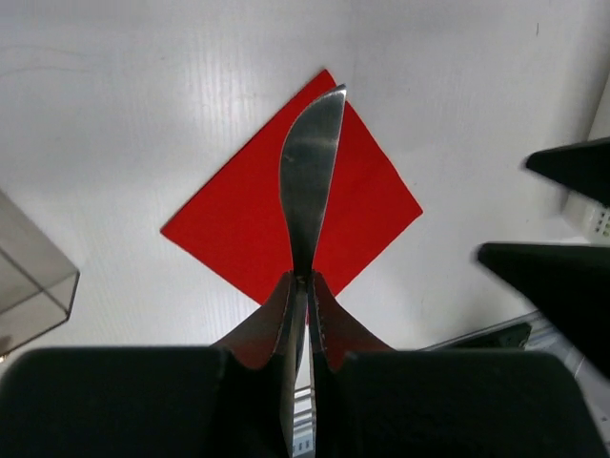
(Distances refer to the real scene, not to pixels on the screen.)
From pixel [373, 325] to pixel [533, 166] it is 0.301 m.
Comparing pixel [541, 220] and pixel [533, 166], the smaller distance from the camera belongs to pixel [533, 166].
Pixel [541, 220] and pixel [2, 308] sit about 0.626 m from each other.
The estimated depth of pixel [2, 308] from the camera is 0.300 m.
